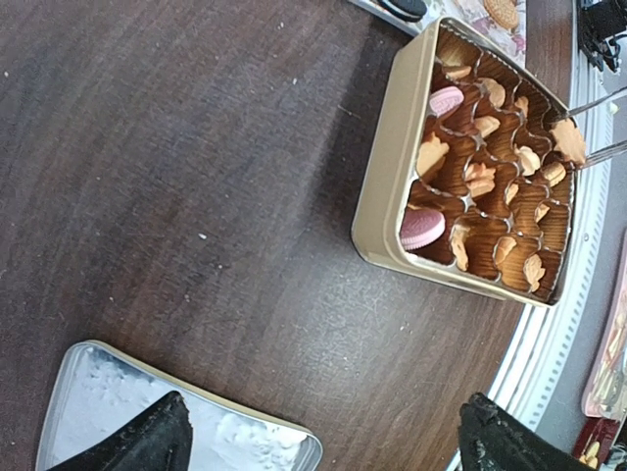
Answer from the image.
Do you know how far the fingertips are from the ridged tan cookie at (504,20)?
0.393 m.
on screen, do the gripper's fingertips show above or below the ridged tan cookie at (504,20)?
Below.
